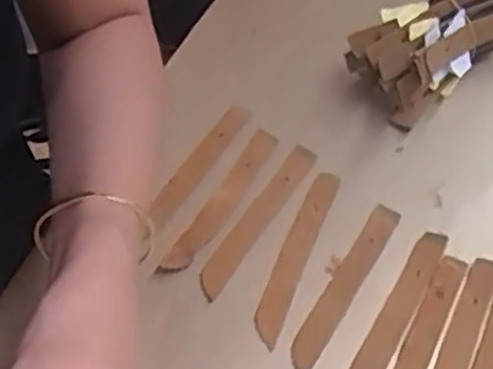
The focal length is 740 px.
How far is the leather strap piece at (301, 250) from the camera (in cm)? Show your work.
Edge pixels: (327, 173), (260, 339)
Physical size ≈ 10.8 cm
Size in pixels = √((327 - 260)² + (339 - 173)²) = 179 px
Depth = focal length · physical size / size in pixels = 740 · 10.8 / 179 = 44.6 cm
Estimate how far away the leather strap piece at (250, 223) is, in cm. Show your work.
Edge pixels: (307, 149), (203, 291)
Physical size ≈ 10.9 cm
Size in pixels = √((307 - 203)² + (291 - 149)²) = 176 px
Depth = focal length · physical size / size in pixels = 740 · 10.9 / 176 = 45.8 cm
